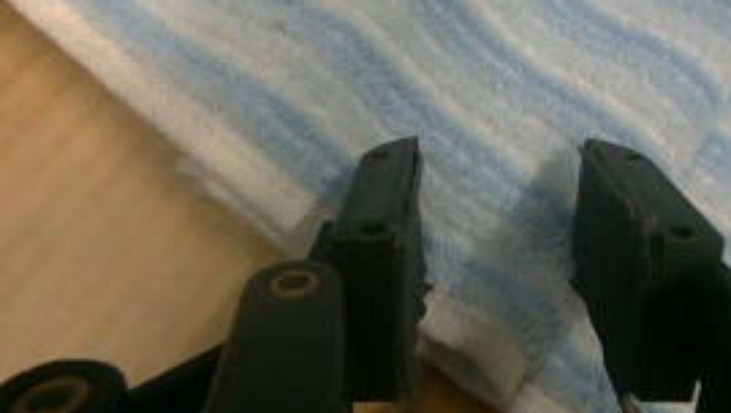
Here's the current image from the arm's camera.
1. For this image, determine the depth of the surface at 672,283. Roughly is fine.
7 centimetres
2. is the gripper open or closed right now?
it's open
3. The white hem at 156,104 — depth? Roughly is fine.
13 centimetres
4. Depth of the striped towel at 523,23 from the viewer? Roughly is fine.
12 centimetres
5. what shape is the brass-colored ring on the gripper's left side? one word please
round
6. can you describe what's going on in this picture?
a black two-fingered gripper is held open over a soft cloth with wavy blue and white stripes. the cloth has a pale border and lies on a light brown, wood-like surface. nothing is visible between the fingers except the cloth below.
